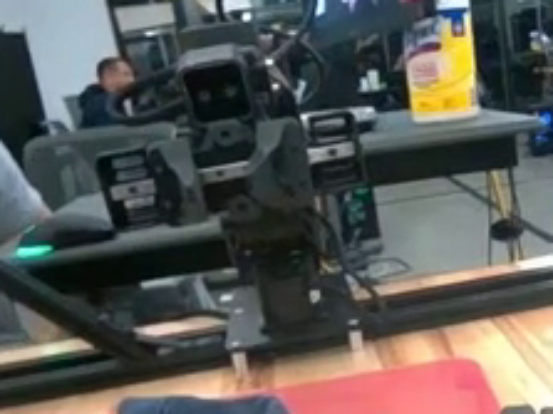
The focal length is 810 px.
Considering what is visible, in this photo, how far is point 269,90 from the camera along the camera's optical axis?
641 millimetres

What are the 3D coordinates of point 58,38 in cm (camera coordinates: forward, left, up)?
(520.3, 120.7, 95.5)

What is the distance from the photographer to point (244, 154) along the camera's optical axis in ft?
1.977

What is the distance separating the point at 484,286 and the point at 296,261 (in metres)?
0.207

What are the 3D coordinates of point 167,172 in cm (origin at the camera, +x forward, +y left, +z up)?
(61.9, 7.4, 2.3)

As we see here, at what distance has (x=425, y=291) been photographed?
0.826 metres

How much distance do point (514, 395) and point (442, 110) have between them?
713 millimetres

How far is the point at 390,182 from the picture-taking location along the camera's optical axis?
3.753ft

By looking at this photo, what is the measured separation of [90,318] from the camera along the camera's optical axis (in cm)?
77.8

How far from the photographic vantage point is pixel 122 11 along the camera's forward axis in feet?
16.943

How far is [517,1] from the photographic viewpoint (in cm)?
510.8

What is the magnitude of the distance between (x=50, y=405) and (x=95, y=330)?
0.075 metres

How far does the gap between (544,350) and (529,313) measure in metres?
0.100

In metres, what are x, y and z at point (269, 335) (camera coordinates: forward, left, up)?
(0.752, 0.005, -0.119)

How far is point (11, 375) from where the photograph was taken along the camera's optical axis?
2.636 ft

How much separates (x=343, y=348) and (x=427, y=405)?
0.171 m

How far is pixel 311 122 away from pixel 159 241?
539mm

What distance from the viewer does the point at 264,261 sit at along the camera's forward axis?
757 mm
